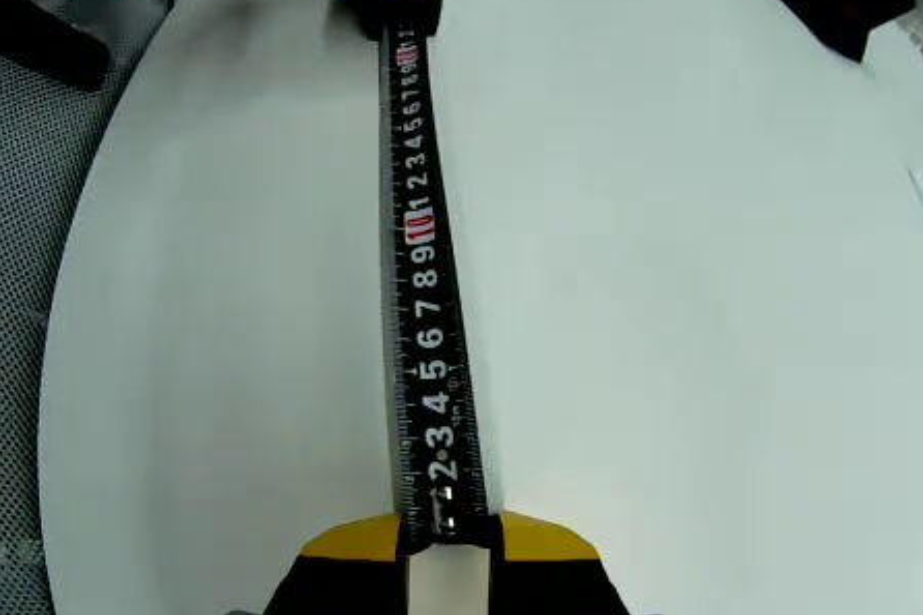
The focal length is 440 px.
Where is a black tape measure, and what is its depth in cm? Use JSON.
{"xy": [441, 489], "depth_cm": 11.0}
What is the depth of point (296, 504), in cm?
12.7
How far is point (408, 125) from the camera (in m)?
0.165
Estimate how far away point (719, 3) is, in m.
0.235
